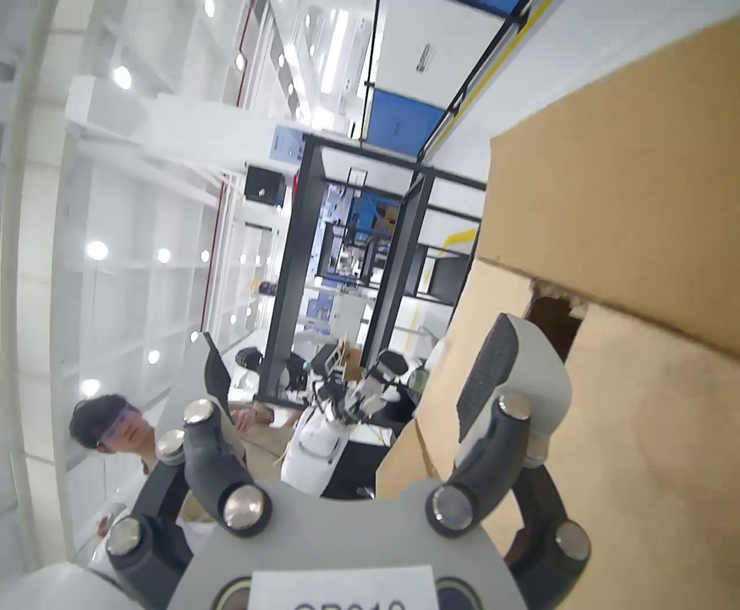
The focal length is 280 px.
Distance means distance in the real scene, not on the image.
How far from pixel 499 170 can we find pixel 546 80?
1846mm

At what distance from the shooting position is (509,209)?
0.239 m

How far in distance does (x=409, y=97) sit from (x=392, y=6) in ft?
3.153

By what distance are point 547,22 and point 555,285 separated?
234.7 centimetres

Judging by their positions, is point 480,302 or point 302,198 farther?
point 302,198

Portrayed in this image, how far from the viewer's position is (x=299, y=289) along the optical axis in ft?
3.216

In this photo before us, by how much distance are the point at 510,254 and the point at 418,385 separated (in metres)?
0.824

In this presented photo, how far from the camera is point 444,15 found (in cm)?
189.7

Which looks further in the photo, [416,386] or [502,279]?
[416,386]

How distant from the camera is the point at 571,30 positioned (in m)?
1.232

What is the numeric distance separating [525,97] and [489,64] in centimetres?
101.2

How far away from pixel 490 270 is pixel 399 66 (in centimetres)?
318.9

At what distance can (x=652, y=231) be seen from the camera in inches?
4.49

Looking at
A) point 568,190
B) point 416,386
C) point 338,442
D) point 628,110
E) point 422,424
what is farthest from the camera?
point 416,386

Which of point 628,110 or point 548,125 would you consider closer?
point 628,110

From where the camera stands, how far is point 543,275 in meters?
0.193

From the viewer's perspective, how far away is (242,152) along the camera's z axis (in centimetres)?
360.0

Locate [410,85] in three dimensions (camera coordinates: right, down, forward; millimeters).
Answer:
(524, -2252, 2721)

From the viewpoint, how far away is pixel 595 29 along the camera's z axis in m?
1.068

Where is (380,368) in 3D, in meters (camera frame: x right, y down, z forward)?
(0.037, 0.114, 0.506)

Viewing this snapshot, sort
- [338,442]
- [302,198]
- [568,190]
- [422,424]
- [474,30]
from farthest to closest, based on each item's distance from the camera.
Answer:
[474,30] → [302,198] → [338,442] → [422,424] → [568,190]

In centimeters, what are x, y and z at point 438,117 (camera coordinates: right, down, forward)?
(87.9, -210.1, 299.5)

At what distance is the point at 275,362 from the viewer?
84.2 centimetres
